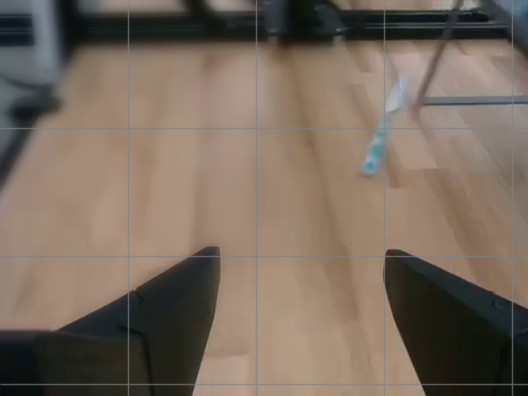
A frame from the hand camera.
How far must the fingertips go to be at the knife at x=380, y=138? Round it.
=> around 35 centimetres
